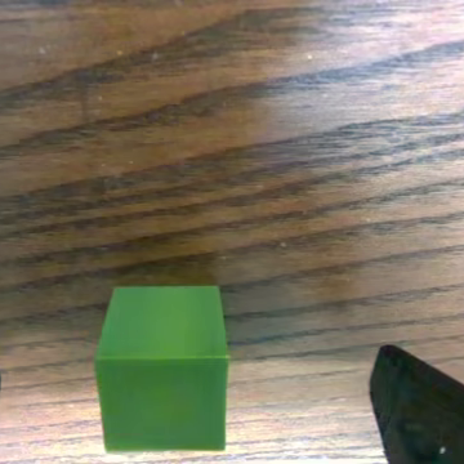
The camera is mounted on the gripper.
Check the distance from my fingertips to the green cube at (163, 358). 0.02 meters.
